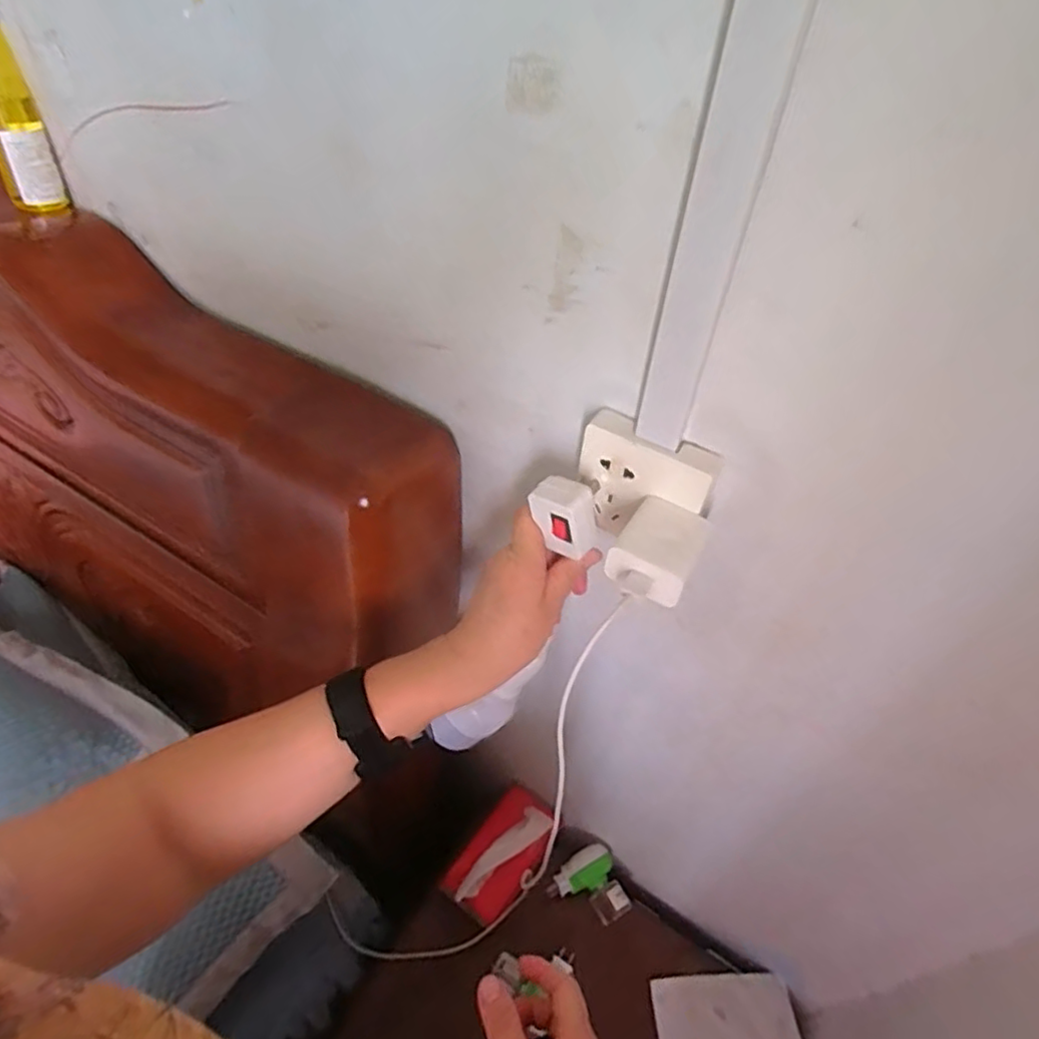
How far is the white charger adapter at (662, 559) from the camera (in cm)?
39.2
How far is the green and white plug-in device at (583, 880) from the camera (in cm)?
81.0
